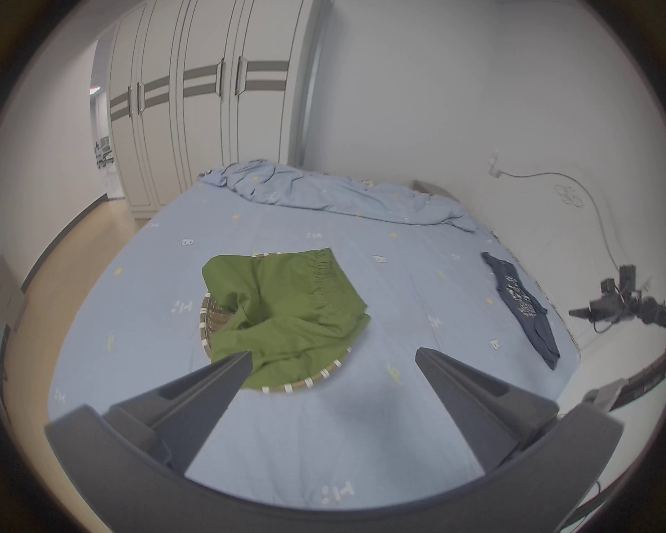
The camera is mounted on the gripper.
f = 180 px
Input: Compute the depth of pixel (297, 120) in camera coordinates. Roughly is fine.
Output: 1.19 m.
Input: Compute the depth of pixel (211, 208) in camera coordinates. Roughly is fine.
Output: 0.63 m.
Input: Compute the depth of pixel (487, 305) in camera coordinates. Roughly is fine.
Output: 0.51 m.
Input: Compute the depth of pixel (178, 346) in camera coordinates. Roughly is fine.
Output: 0.26 m.
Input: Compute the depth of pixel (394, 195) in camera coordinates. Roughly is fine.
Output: 0.91 m.
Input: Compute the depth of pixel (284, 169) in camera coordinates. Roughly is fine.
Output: 0.90 m.
